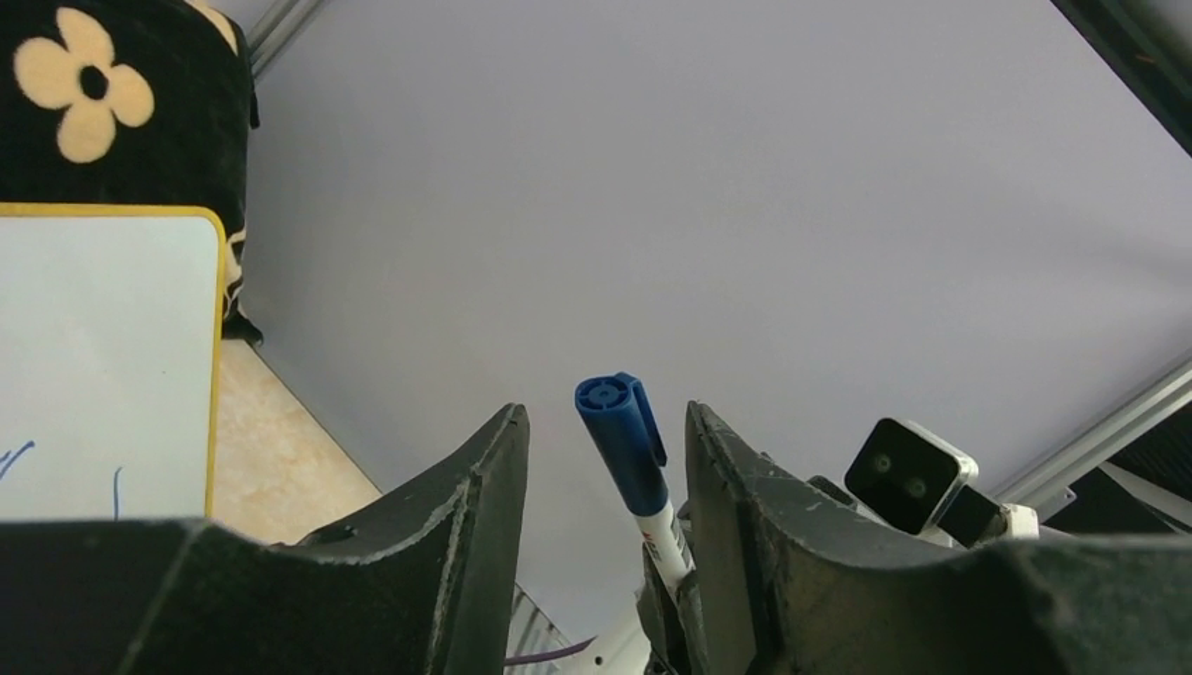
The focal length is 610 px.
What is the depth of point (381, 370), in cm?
80.2
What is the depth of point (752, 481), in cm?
9.8
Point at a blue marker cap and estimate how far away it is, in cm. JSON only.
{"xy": [610, 397], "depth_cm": 12.5}
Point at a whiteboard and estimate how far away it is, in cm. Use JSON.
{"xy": [110, 267], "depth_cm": 33.3}
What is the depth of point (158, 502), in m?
0.405
